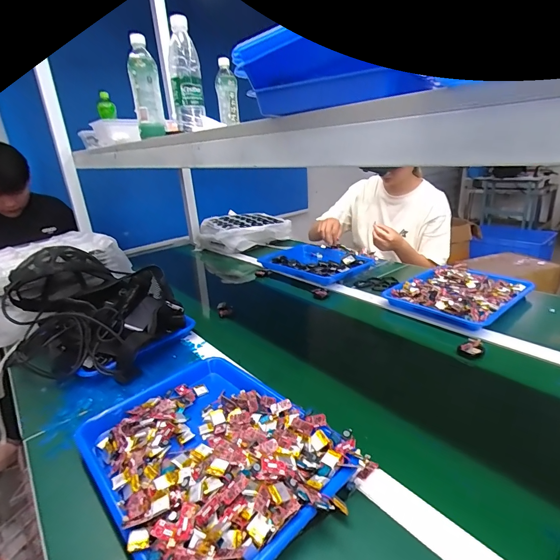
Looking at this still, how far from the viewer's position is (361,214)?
4.312ft

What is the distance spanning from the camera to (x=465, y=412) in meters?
1.152

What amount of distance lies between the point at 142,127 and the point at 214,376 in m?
0.563

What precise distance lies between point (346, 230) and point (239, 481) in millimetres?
1122

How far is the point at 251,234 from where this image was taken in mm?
1283

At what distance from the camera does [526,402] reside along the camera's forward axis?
1.050 metres

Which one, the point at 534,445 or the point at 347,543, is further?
the point at 534,445

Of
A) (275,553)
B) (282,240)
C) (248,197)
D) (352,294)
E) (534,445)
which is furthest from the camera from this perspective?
(248,197)

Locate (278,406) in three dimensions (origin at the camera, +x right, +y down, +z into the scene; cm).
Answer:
(-0.2, 18.1, 49.7)

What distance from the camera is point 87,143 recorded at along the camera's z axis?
1100 mm

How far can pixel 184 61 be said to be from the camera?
2.278ft

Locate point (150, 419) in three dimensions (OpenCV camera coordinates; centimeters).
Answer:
(-18.0, 19.3, 48.2)

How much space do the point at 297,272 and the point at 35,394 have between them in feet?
2.181

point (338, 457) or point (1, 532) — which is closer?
point (338, 457)

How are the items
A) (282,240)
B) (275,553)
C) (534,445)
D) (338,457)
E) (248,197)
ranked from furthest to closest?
(248,197), (282,240), (534,445), (338,457), (275,553)

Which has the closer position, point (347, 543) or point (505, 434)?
point (347, 543)

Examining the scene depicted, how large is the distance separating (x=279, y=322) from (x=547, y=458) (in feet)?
3.979

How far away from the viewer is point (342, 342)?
1.579 m

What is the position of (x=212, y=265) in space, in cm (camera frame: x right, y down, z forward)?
(-28.5, -6.0, 146.0)

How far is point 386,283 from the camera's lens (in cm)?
95.1

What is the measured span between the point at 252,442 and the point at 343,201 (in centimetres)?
107.0

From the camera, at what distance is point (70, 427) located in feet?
1.794

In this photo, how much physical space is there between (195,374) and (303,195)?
1941 mm
